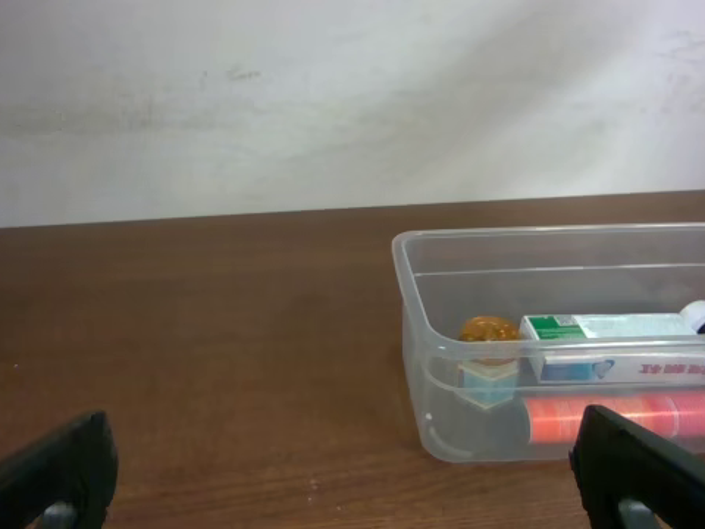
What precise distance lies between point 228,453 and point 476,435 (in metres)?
0.151

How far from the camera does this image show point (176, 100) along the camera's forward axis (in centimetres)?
54.8

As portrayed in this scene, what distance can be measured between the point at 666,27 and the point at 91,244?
0.732 metres

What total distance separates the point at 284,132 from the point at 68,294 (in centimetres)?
29.6

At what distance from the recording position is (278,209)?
62.6 centimetres

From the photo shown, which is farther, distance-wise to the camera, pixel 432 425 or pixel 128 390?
pixel 128 390

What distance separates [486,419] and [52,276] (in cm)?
44.8

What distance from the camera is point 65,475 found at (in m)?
0.079

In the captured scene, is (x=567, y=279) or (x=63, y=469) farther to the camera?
(x=567, y=279)

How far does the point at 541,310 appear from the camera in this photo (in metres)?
0.381

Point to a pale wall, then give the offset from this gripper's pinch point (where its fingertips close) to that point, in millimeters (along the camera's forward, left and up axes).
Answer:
[319, 102], offset (472, 38, 227)

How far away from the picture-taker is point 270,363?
0.368m

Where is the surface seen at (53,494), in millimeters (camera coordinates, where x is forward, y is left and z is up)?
(76, 48, -37)

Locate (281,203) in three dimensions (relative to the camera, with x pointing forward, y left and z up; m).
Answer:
(0.622, 0.093, 0.079)

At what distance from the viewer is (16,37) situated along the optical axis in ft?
1.639

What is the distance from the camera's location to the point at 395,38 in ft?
1.787

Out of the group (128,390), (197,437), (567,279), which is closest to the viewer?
(197,437)

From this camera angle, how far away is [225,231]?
1.892ft
